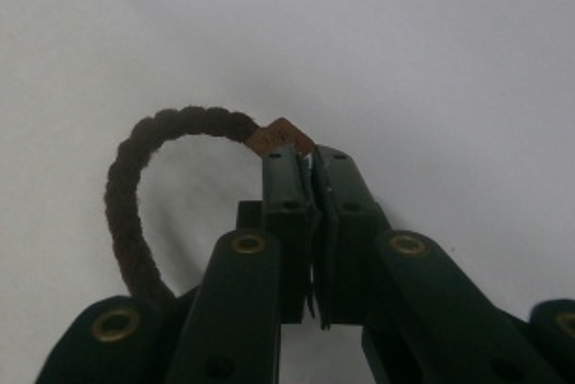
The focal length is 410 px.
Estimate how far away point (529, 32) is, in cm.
16.8
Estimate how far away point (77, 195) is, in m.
0.14
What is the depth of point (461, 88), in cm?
15.6
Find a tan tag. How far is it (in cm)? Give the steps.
Location: (281, 135)
Edges: (250, 136), (308, 136)
Apparent span = 308 − 250 = 58 px
Physical span ≈ 1.5 cm
Distance from the camera = focal length × physical span ÷ apparent span = 410 × 1.5 ÷ 58 = 10.6 cm
